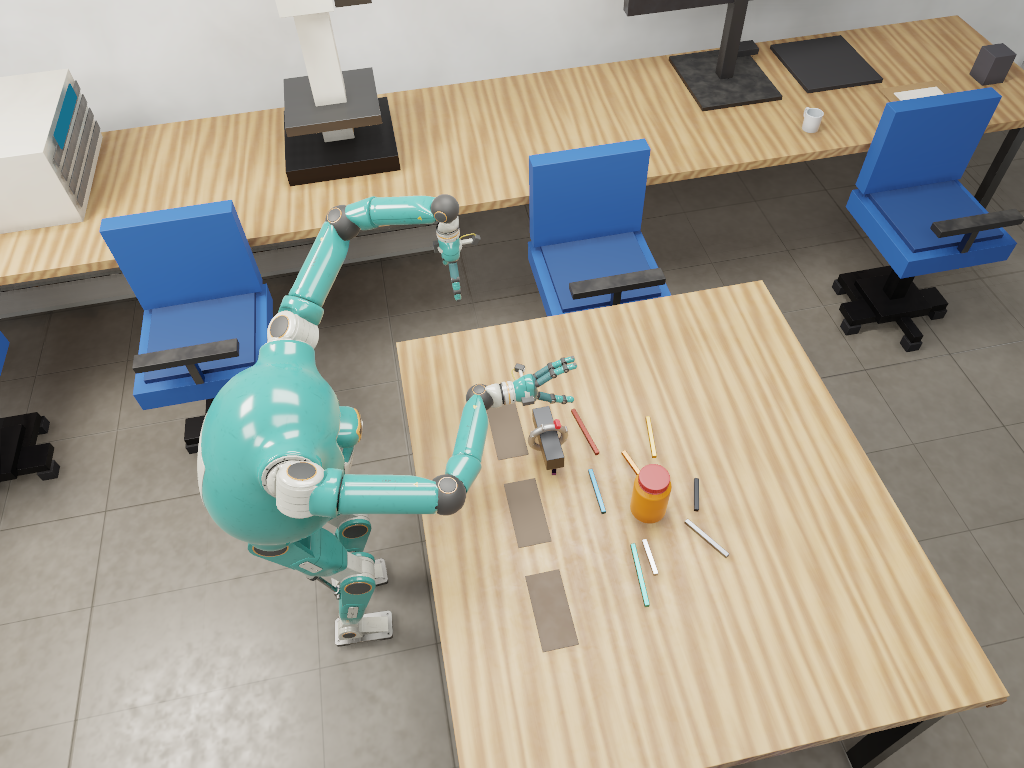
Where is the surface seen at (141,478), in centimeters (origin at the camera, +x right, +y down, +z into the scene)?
(-149.7, 38.2, 312.3)

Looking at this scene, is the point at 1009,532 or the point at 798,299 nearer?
the point at 1009,532

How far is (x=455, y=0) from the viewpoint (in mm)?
3485

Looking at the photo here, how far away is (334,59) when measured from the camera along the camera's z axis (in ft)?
9.38

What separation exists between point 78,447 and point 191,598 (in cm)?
93.7

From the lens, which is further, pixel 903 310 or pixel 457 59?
pixel 457 59

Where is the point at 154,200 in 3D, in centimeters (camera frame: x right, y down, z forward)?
(-139.5, -71.6, 301.6)

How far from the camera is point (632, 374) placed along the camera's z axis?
238.0 cm

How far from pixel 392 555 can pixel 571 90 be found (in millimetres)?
2135

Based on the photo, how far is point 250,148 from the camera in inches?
126.69

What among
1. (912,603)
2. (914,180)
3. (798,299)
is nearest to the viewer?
(912,603)

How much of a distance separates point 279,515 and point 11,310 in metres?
2.57

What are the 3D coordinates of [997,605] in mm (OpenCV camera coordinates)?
(1688, 770, 2686)

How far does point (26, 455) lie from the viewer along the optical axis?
10.175 feet

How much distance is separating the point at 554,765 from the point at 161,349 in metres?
1.98

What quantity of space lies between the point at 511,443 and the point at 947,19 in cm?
321.6

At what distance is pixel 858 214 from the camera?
10.647 ft

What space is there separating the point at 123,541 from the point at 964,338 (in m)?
3.63

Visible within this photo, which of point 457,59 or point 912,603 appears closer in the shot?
point 912,603

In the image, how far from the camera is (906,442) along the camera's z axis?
10.241 feet

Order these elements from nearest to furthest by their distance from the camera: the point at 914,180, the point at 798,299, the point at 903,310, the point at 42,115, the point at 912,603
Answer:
the point at 912,603
the point at 42,115
the point at 914,180
the point at 903,310
the point at 798,299

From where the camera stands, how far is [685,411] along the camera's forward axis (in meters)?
2.29

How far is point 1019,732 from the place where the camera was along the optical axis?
7.965 feet
